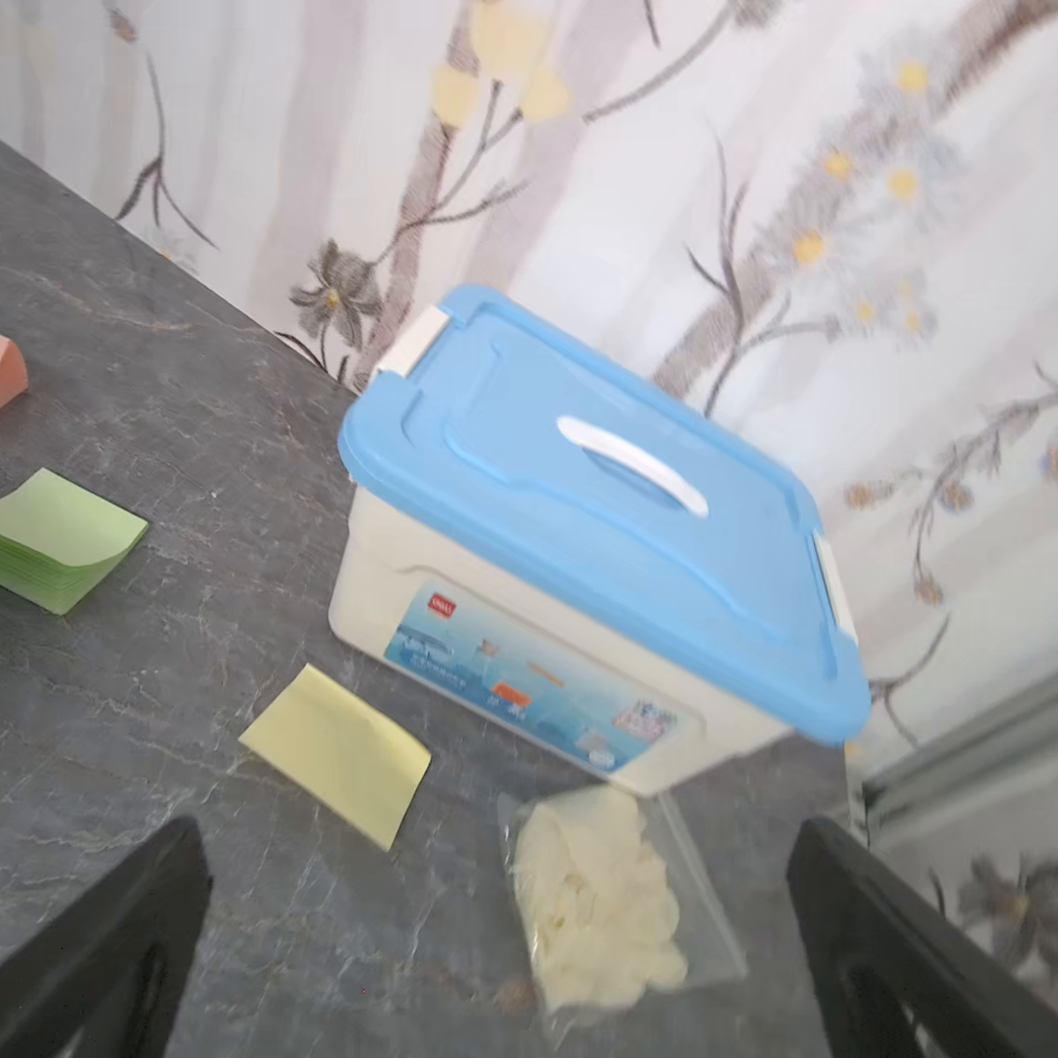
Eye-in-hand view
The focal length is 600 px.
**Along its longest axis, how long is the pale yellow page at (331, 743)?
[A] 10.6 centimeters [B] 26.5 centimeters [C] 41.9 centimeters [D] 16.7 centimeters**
[A] 10.6 centimeters

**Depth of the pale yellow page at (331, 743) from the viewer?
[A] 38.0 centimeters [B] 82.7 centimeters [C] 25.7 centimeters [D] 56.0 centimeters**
[A] 38.0 centimeters

